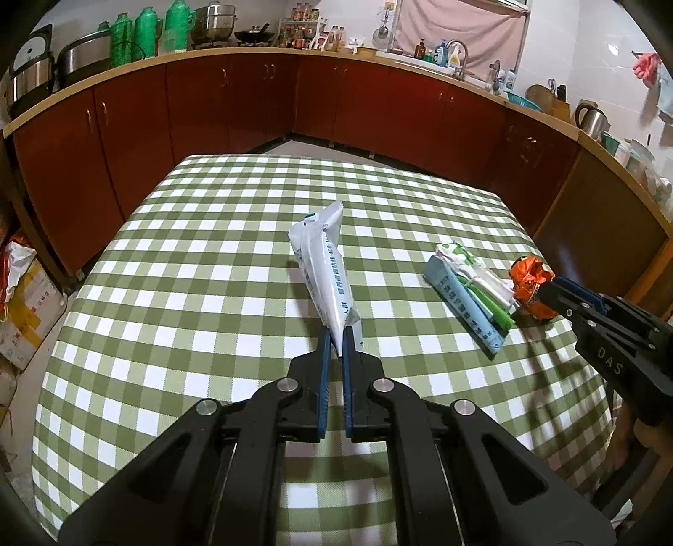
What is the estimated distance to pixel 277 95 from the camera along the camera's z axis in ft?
4.61

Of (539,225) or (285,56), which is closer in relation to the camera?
(539,225)

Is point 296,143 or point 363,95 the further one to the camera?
point 296,143

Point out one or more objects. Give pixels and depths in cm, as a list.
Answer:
- white toothpaste-style tube [322, 263]: 12.6 cm

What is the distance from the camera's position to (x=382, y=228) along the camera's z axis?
0.24 m

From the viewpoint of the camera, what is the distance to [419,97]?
1.31 metres

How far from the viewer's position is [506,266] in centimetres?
23.4

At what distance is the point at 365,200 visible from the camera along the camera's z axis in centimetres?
27.0

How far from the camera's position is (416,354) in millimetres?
153

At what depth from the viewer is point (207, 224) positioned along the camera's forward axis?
21.1 cm

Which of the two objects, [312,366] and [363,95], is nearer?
[312,366]

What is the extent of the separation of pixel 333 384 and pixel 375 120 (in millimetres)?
1806

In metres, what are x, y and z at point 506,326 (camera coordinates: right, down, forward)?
(0.124, 0.040, 0.159)

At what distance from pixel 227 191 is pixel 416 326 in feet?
0.75

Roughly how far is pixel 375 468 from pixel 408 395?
2.82 inches

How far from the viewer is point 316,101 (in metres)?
1.57

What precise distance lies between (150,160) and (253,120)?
29.53 inches

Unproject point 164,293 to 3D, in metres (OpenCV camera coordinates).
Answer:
(-0.123, 0.015, 0.156)
